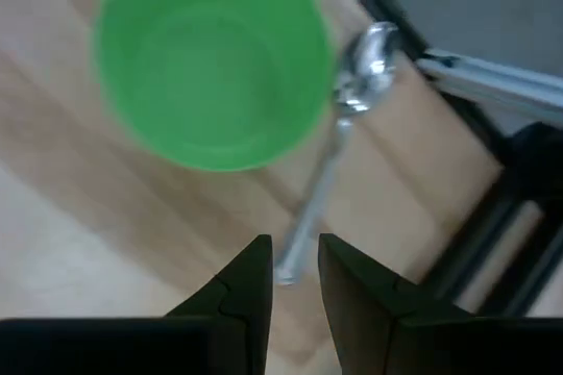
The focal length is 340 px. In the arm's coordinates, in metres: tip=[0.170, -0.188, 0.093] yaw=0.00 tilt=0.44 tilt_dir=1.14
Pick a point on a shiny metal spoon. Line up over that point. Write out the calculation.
Shiny metal spoon: at (365, 77)
Going straight down, the gripper lands at: (253, 229)
Offset right in the picture ≈ 0.071 m
Offset up in the picture ≈ 0.097 m
Picture right, in the arm's axes = (cos(yaw), sin(yaw)) = (cos(0.00), sin(0.00)) = (1.000, 0.000)
Picture up, in the arm's axes = (-sin(yaw), cos(yaw)) = (0.000, 1.000)
Move = offset right × picture right + offset up × picture up = 0.071 × (1.000, 0.000) + 0.097 × (0.000, 1.000) = (0.071, 0.097) m
Goal = tip + move = (0.170, -0.188) + (0.071, 0.097) = (0.241, -0.091) m
Distance to move = √(0.071² + 0.097²) = 0.120 m
Already lined up (within 0.02 m)? 0.120 ≥ 0.02, so no
